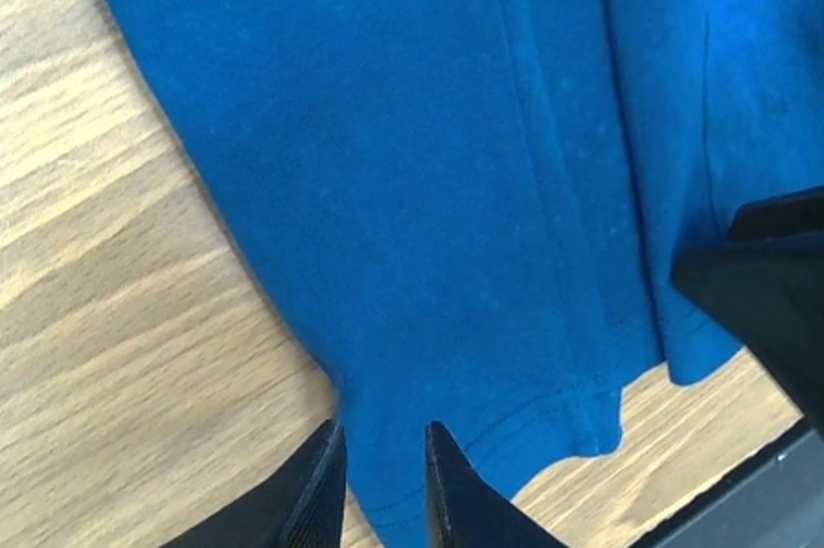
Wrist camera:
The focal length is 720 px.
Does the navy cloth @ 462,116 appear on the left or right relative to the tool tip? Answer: right
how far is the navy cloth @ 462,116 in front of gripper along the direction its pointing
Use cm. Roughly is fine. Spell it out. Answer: seven centimetres
